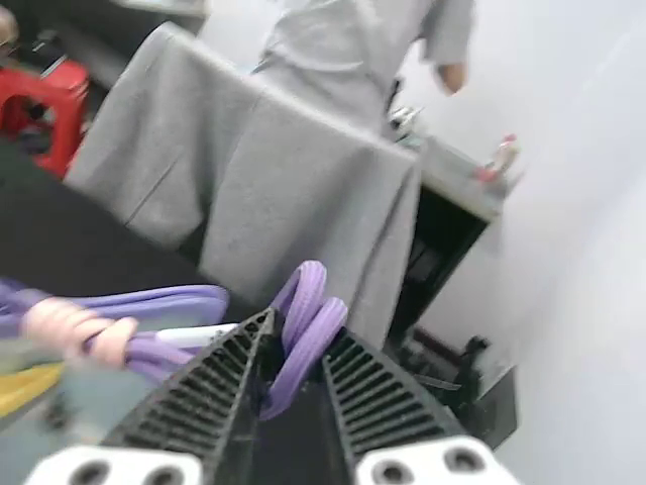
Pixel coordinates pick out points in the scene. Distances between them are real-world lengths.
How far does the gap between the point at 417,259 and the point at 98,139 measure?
65.90 inches

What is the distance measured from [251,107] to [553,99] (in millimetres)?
1775

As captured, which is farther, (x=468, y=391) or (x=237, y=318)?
(x=468, y=391)

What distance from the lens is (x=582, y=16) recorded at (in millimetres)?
1896

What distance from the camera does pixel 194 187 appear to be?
861 mm

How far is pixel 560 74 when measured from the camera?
1.995 metres

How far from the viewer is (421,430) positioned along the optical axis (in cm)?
8.4

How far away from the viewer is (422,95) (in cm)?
220.3

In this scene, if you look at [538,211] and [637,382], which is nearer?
[637,382]

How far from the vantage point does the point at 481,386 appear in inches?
79.78

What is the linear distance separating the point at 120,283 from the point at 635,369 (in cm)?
114.6

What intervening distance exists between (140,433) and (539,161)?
232.1 centimetres

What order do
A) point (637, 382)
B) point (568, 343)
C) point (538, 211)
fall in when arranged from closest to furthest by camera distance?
point (637, 382) < point (568, 343) < point (538, 211)

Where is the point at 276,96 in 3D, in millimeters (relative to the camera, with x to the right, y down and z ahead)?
(-65, -229, 740)

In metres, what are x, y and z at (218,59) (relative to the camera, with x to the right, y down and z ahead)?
(-0.164, -0.299, 0.767)

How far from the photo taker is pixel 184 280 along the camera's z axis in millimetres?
626

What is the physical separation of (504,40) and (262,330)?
88.96 inches

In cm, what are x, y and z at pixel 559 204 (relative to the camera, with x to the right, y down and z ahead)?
(108.3, -14.6, 203.4)

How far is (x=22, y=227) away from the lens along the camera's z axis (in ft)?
1.918

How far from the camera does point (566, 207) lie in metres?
2.013

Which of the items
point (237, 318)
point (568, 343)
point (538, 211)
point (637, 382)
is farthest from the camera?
point (538, 211)

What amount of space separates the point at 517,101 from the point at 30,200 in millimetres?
2041
